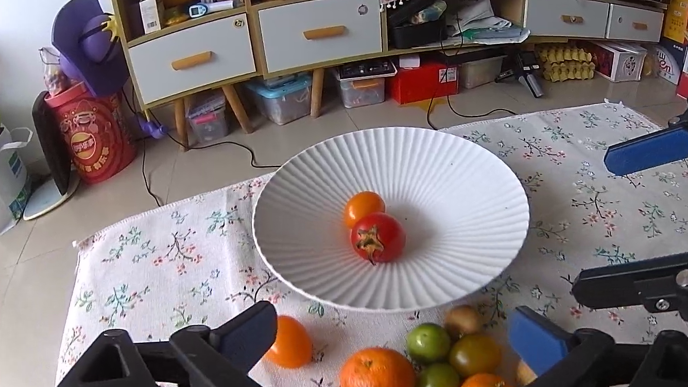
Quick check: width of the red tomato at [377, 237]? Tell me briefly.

I'd estimate 39 millimeters.

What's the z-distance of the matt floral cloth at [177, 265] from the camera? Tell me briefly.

293 millimeters or so.

